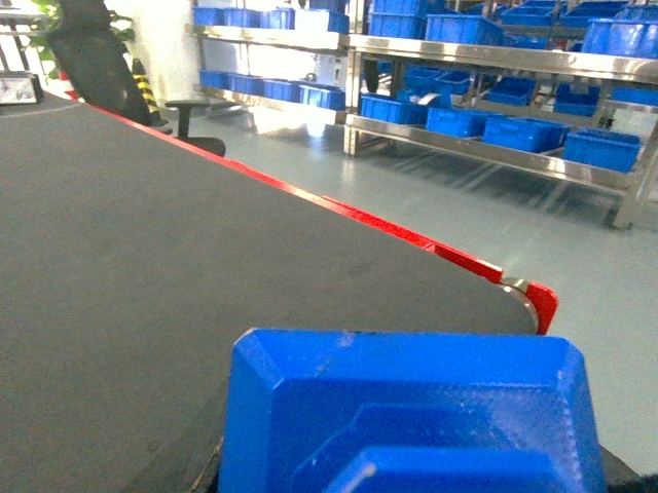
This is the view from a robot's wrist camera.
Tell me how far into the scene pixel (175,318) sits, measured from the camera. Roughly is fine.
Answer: 0.43 m
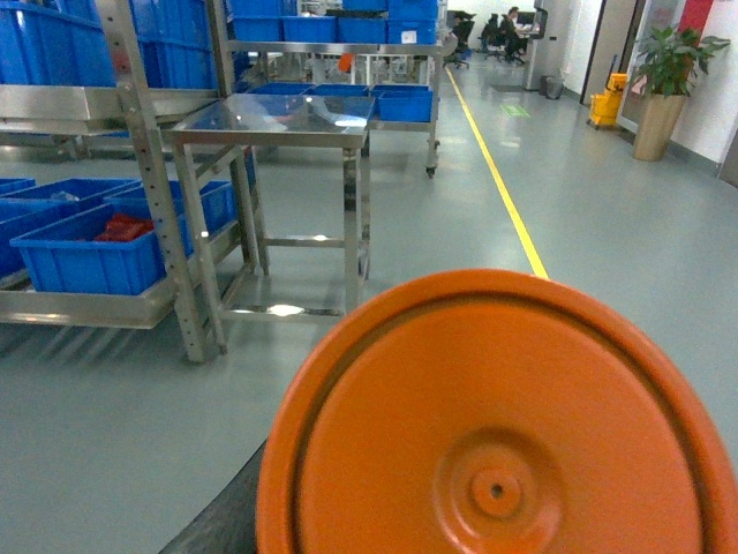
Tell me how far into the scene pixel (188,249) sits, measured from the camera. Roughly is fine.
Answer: 1.63 m
